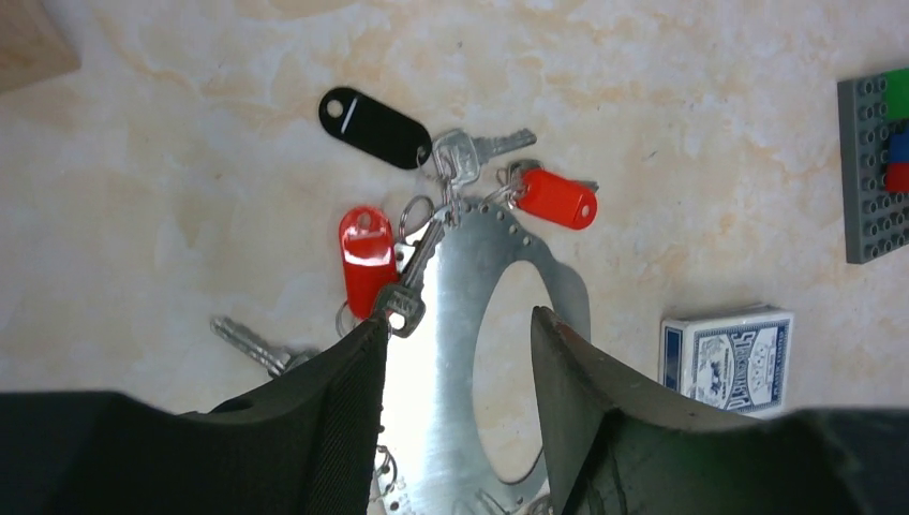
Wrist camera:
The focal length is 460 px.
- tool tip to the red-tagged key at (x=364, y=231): 63 millimeters
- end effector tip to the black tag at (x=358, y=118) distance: 95 millimeters
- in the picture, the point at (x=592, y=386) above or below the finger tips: below
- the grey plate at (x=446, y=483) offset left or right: left 7 millimeters
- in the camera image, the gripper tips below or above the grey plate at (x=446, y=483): above
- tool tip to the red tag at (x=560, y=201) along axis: 85 millimeters
